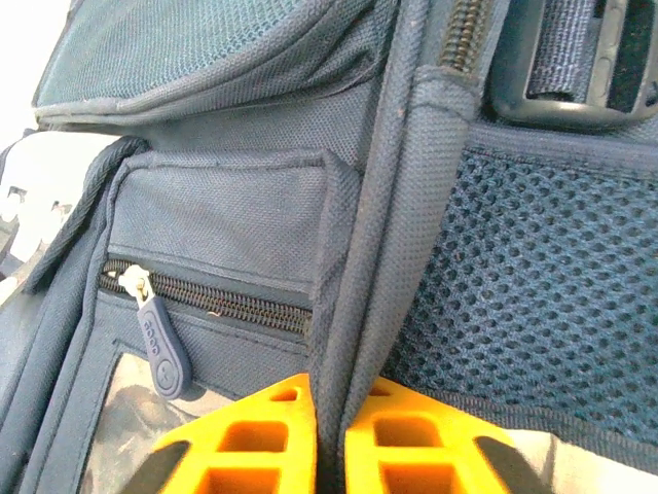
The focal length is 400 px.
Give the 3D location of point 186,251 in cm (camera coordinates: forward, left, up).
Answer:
(13.9, 4.8, -0.3)

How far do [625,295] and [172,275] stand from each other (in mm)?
132

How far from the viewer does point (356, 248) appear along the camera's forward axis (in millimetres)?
71

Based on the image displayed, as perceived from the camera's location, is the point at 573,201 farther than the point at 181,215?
No

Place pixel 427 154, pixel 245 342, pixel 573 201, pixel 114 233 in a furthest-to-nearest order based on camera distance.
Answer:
pixel 114 233, pixel 245 342, pixel 573 201, pixel 427 154

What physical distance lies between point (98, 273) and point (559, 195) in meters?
0.169

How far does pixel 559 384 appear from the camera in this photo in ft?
0.288

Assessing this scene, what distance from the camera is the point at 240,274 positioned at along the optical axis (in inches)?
4.91

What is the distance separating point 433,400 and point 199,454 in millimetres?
42

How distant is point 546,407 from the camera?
90 millimetres

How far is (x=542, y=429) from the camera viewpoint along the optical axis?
9.0 cm

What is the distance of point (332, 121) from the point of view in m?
0.112

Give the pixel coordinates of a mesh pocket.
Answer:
[535,298]

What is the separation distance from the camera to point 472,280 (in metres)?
0.096

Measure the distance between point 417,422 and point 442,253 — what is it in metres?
0.042

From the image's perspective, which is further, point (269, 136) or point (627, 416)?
point (269, 136)

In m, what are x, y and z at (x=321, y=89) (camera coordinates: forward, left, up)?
(0.113, 0.001, 0.044)

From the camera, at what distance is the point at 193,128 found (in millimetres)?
148
